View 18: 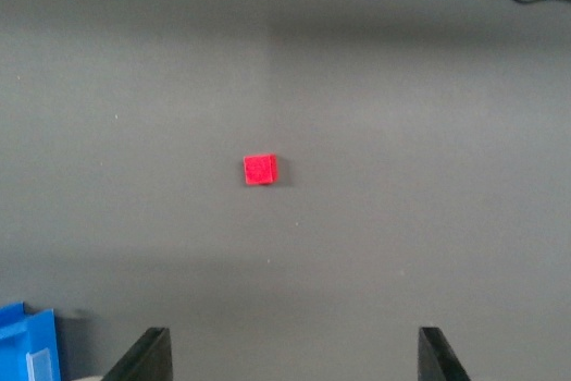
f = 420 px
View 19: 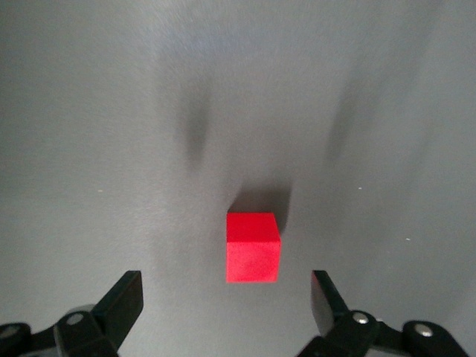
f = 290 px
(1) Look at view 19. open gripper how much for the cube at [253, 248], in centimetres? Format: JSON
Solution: {"value_cm": 3.4}
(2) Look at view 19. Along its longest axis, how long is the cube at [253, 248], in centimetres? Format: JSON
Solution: {"value_cm": 5.0}
